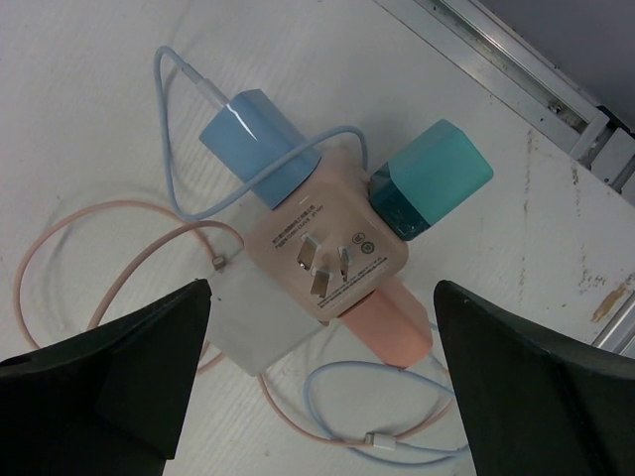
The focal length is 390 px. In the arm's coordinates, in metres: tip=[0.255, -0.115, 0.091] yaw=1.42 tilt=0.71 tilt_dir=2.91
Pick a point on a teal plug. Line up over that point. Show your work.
Teal plug: at (440, 169)
Where the gripper would land: (319, 279)
Error right in the image ≈ 0.047 m
Error up in the image ≈ 0.046 m
Image right, in the arm's axes = (cos(yaw), sin(yaw)) = (cos(1.42), sin(1.42)) = (0.150, 0.989)
Image up, in the arm's axes = (-sin(yaw), cos(yaw)) = (-0.989, 0.150)
Move = error right × image right + error up × image up = 0.047 × (0.150, 0.989) + 0.046 × (-0.989, 0.150) = (-0.038, 0.053) m
Goal = tip + move = (0.255, -0.115) + (-0.038, 0.053) = (0.217, -0.062) m
Length of the move = √((-0.038)² + 0.053²) = 0.065 m
Already lined up (within 0.02 m)? 0.065 ≥ 0.02, so no
